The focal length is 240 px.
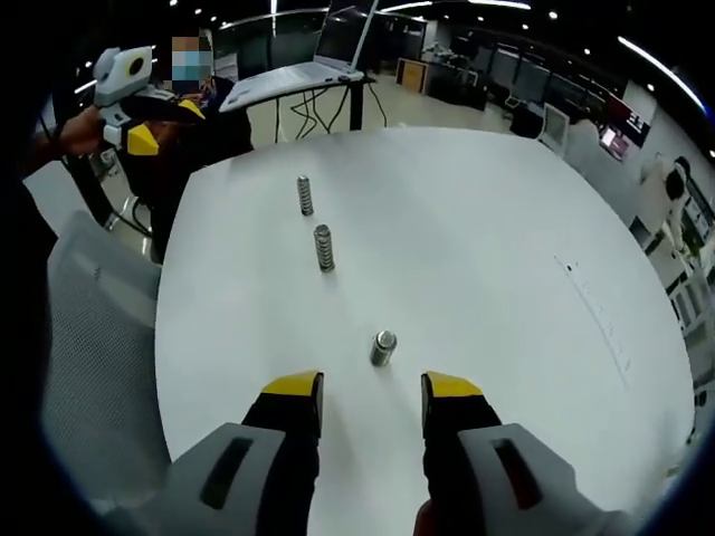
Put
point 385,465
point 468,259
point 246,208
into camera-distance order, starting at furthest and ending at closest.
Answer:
point 246,208 → point 468,259 → point 385,465

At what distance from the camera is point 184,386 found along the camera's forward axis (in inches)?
6.50

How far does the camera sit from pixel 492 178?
0.404 metres

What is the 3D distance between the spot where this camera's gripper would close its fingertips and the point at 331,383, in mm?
78

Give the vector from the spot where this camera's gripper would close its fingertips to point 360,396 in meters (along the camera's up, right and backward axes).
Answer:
(-0.044, -0.009, -0.056)

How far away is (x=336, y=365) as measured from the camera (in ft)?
0.647

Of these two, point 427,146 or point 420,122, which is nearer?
point 427,146

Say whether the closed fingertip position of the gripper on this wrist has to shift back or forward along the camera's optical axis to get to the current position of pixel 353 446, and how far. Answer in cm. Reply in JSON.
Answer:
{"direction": "forward", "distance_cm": 3.0}

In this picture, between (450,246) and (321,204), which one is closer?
(450,246)

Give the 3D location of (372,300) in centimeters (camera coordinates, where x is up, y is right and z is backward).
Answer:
(-2.8, 0.6, -23.7)

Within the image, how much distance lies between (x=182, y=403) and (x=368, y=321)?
21.4 centimetres

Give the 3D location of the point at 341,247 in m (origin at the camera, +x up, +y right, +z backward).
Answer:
(0.030, -0.029, -0.275)

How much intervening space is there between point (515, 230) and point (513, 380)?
233 millimetres

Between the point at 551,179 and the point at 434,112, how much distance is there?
11.112 feet

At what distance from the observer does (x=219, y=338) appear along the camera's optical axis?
0.658 feet

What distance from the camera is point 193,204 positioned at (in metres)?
0.322

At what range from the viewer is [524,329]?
22.1 centimetres

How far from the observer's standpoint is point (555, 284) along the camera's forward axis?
26.0 centimetres

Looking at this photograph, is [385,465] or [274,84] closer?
[385,465]

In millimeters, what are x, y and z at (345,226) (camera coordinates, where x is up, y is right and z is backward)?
(59, -26, -296)

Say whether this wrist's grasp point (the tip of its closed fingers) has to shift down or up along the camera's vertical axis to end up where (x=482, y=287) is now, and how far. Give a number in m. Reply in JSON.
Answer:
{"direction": "up", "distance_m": 0.045}

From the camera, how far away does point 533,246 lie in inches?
11.80

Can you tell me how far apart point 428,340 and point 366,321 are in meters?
0.062

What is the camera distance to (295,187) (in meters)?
0.343

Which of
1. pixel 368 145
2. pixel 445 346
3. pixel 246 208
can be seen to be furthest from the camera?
pixel 368 145

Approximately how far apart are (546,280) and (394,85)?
5551 mm

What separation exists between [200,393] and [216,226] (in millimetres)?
232
